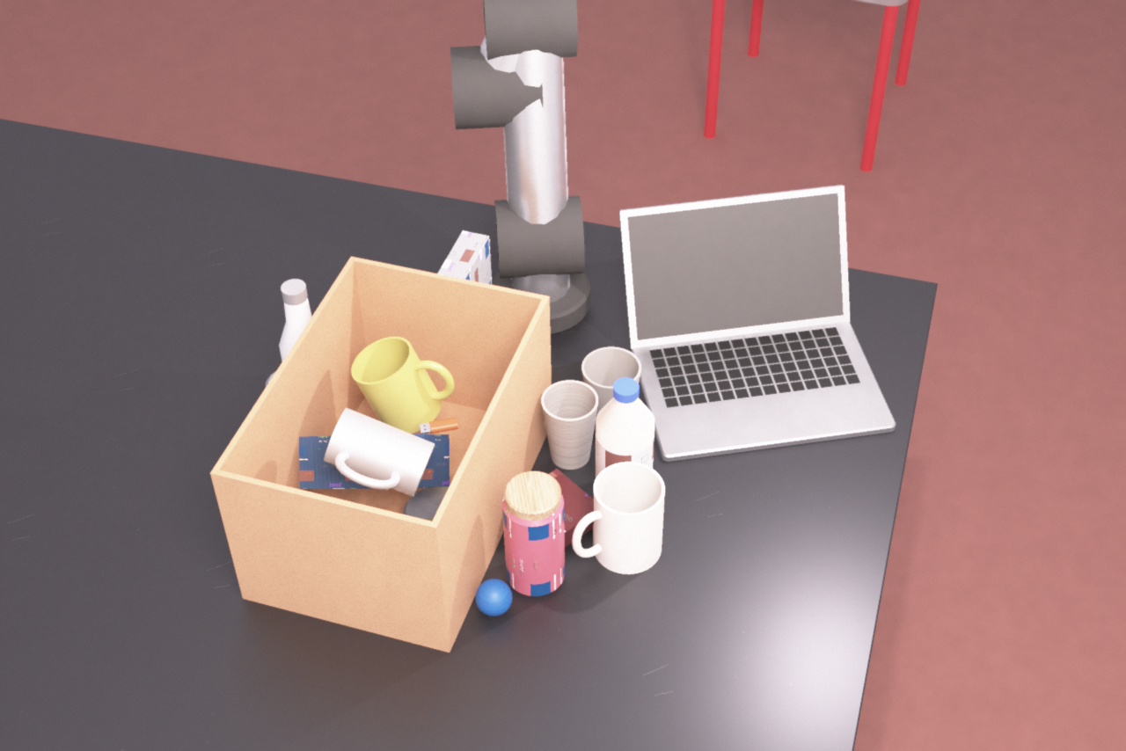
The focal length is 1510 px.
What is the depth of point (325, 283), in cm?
217.9
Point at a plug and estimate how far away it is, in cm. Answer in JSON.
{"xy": [439, 426], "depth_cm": 179.5}
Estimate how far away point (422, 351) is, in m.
1.946
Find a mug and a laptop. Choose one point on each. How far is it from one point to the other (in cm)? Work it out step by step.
Mug: at (377, 454), depth: about 169.0 cm
Laptop: at (747, 324), depth: about 207.1 cm
Offset in the image plane: about 48.8 cm
Depth offset = 207.1 - 169.0 = 38.1 cm
Straight-line distance = sqrt(offset in the image plane^2 + depth offset^2) = sqrt(48.8^2 + 38.1^2) = 61.9 cm
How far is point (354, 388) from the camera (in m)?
1.963
